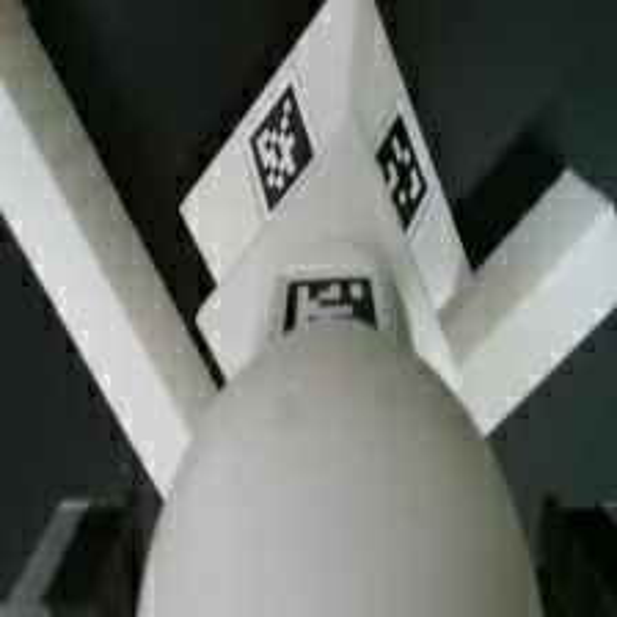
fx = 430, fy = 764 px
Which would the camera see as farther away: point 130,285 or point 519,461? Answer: point 519,461
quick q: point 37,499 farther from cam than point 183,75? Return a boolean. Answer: true
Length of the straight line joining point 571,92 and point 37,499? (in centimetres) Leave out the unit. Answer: 26.1
